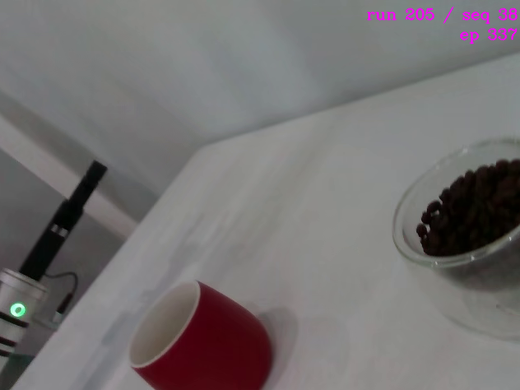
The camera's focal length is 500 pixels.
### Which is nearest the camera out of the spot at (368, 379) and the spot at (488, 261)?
The spot at (488, 261)

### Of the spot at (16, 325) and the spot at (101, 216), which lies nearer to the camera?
The spot at (16, 325)

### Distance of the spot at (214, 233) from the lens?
About 66.0 cm

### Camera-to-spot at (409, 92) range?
About 54.6 cm

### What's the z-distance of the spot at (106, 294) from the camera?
About 79.7 cm

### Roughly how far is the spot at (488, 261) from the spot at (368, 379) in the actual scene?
About 13.0 cm

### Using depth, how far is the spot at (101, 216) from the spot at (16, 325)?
About 102.2 cm

